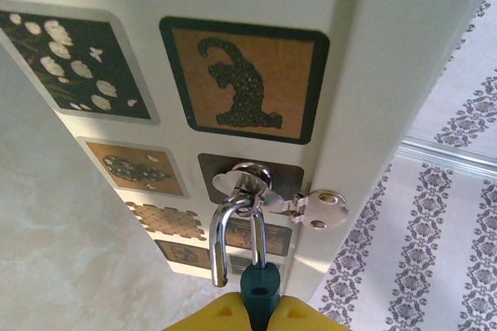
**Quick question: the padlock at <260, 288> or the white box at <384, 98>, which is farther from the gripper's fingertips?**
The white box

**Is your hand currently to the right of the hasp at <315, 208>?**
No

**compared to the white box at <384, 98>, is the hasp at <315, 208> farther from or closer to the camera?**
Farther

**up or down in the image to move the gripper toward the hasp at <315, 208>?**
Up

